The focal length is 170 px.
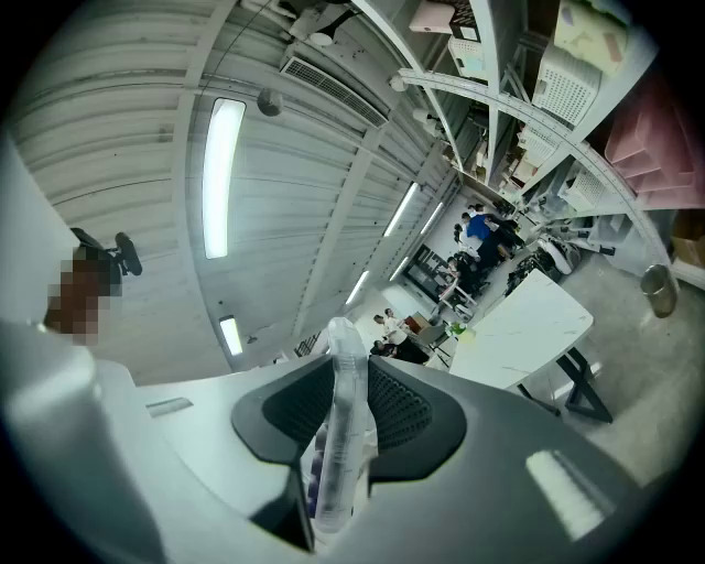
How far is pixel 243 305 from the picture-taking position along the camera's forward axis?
245.8 centimetres

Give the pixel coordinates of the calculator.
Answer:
(337, 430)

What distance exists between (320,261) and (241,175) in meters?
1.901

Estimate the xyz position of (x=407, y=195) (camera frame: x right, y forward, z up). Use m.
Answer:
(1.019, 2.871, 1.553)

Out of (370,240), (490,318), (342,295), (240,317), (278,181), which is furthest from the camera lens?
(342,295)

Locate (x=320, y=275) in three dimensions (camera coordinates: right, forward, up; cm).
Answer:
(-63.0, 313.1, 3.4)

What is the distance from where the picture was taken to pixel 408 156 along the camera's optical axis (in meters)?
2.683

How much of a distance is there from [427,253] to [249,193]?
527.1 centimetres

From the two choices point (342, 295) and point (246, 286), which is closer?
point (246, 286)

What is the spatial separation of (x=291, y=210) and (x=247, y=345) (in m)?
3.189

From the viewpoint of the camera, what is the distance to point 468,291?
4138 mm

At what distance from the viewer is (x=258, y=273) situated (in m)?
2.262

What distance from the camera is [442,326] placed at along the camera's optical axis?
7.846 ft

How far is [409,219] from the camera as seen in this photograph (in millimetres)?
4687

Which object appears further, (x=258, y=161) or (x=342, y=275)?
(x=342, y=275)

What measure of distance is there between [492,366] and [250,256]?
8.235ft

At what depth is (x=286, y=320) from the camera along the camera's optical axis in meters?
3.835

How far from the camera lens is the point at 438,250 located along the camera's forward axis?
17.272ft
